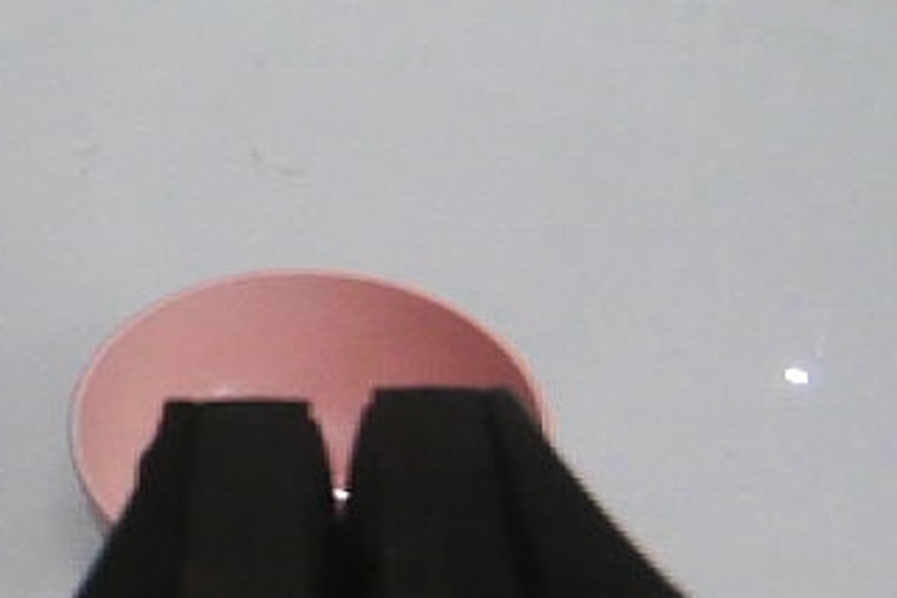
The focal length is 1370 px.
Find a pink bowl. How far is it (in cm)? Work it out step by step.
Location: (325, 339)
Endpoints: (74, 410), (515, 356)
Size in pixels = √((515 − 74)² + (410 − 356)²) = 444 px
True size ≈ 13.1 cm
Distance = focal length × true size ÷ size in pixels = 1370 × 13.1 ÷ 444 = 40.4 cm
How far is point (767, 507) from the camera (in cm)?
44.4
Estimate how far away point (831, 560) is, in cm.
42.6
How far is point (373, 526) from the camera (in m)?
0.094
